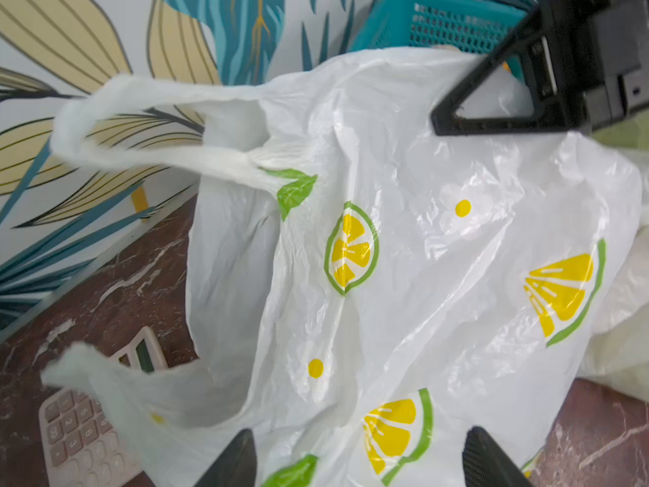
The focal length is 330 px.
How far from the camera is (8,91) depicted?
1.127 feet

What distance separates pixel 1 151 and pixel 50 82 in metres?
0.080

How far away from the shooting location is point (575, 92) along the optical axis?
16.4 cm

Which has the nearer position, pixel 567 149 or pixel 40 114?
pixel 567 149

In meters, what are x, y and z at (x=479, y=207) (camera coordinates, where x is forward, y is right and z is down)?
(0.202, 0.101, -0.021)

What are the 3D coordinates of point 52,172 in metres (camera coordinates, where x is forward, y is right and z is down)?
(0.405, -0.299, -0.073)

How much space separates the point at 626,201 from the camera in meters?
0.187

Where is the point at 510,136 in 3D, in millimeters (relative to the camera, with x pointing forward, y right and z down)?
(200, 120, -64)

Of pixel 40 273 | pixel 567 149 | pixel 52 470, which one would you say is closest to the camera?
pixel 567 149

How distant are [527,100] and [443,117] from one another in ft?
0.174

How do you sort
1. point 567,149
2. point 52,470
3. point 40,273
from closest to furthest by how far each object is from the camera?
point 567,149 < point 52,470 < point 40,273

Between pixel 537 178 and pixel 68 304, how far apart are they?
1.741ft

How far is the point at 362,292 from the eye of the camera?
198 millimetres

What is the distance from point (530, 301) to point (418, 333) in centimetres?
7.5

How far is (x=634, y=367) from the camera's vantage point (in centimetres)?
27.1

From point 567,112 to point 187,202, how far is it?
474 millimetres

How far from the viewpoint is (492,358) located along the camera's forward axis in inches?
7.53

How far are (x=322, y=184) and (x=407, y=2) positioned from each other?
47.1 centimetres

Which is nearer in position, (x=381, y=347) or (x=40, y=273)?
(x=381, y=347)

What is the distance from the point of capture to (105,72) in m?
0.388

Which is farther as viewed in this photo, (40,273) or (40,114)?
(40,273)

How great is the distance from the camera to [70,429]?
0.361 metres

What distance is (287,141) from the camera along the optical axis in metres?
0.223
